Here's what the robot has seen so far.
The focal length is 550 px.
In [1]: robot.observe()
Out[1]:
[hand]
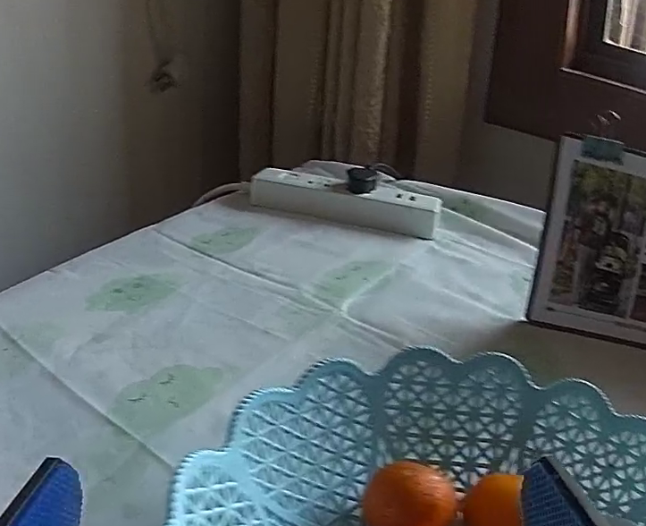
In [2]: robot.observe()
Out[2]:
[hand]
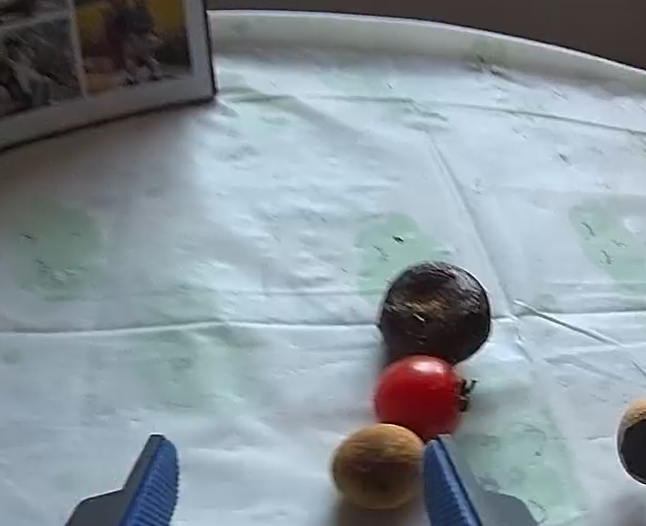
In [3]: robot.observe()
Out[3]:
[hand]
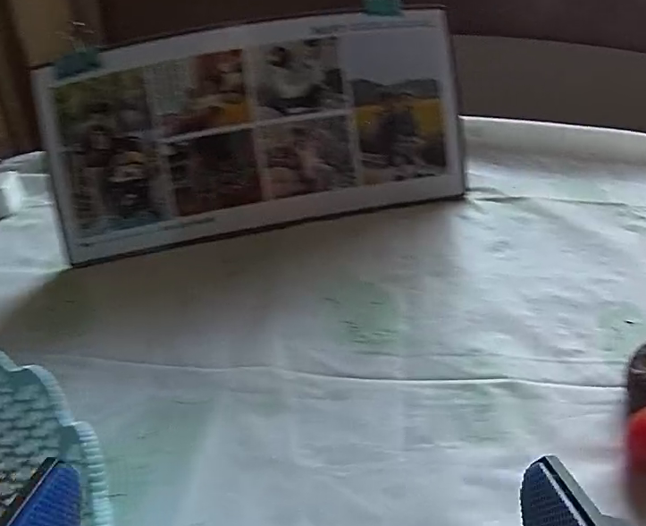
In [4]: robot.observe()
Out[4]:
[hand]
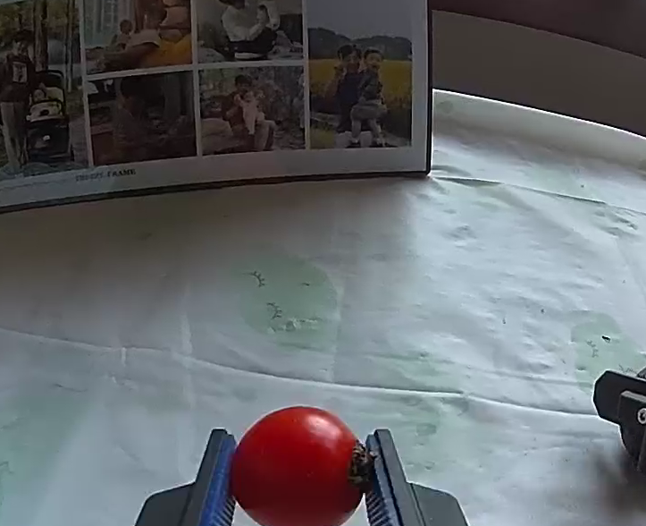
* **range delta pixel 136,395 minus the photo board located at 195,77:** -4 inches
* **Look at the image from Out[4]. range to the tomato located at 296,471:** 4 inches
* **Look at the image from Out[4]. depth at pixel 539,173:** 15 inches
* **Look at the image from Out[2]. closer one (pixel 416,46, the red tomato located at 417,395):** the red tomato located at 417,395
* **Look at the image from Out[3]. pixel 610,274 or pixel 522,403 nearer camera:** pixel 522,403
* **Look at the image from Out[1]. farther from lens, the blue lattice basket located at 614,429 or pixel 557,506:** the blue lattice basket located at 614,429
